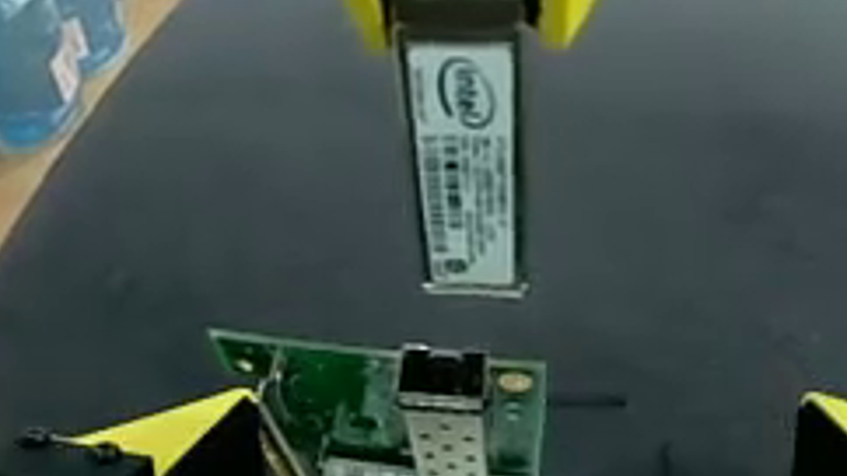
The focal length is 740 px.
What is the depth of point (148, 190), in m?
0.367
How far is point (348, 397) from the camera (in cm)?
14.3
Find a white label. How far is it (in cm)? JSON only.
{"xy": [463, 82], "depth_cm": 10.7}
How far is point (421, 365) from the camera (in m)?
0.127
